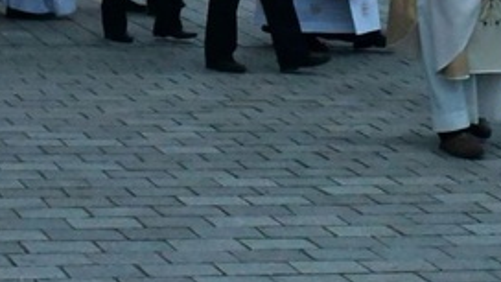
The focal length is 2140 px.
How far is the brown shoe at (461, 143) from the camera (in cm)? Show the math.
Opposite edges: (438, 145), (484, 145)
Physical span parallel to the image plane ≈ 19.1 cm
Span in the image = 484 - 438 = 46 px
Distance = focal length · physical span / span in the image = 2140 · 19.1 / 46 = 888.6 cm
